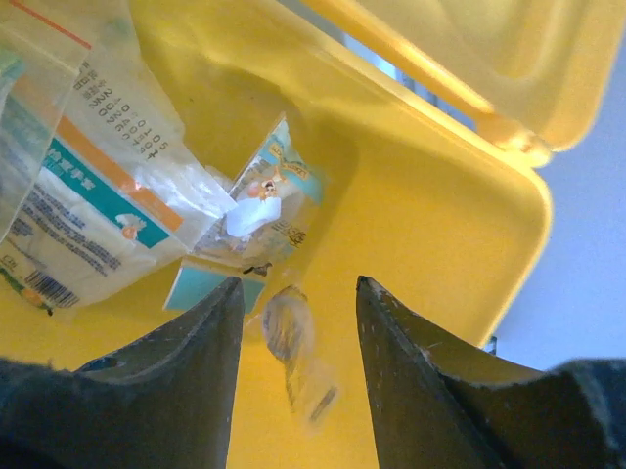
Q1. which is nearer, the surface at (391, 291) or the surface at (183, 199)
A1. surface at (183, 199)

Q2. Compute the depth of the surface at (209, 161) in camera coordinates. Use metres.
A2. 0.217

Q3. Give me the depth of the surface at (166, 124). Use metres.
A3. 0.153

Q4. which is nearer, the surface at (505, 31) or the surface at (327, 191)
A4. surface at (505, 31)

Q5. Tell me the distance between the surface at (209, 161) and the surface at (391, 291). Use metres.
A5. 0.113

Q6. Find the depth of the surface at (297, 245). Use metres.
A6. 0.232

